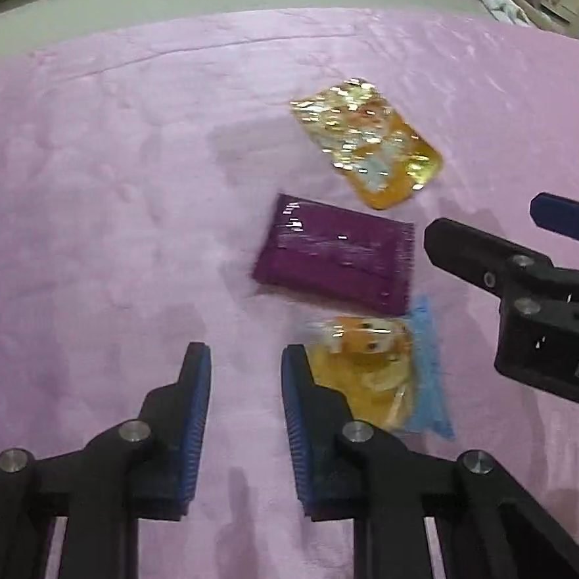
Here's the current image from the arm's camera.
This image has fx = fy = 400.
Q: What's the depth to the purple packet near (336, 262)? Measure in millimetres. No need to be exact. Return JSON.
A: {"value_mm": 190}
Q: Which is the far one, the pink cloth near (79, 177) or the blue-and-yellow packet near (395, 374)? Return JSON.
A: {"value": "pink cloth"}
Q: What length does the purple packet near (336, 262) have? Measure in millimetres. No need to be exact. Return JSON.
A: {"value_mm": 78}
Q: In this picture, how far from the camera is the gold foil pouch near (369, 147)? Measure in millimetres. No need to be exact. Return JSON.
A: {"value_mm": 234}
